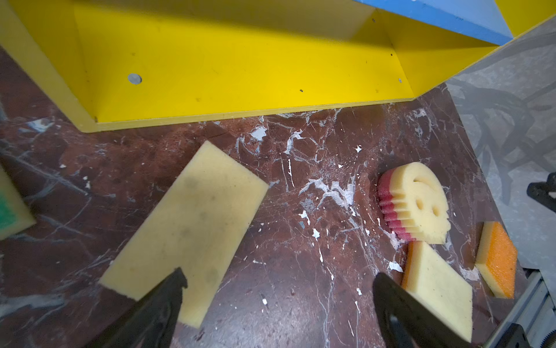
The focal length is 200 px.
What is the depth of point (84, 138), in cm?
15.2
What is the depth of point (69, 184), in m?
0.14
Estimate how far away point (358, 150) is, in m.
0.29
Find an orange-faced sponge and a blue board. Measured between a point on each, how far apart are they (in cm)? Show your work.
Orange-faced sponge: pixel (497, 255), depth ≈ 35.0 cm
Blue board: pixel (473, 18), depth ≈ 20.0 cm
Offset across the image ≈ 34.6 cm
Depth offset = 35.0 − 20.0 = 15.0 cm
Total distance = √(offset across the image² + depth offset²) = √(34.6² + 15.0²) = 37.7 cm
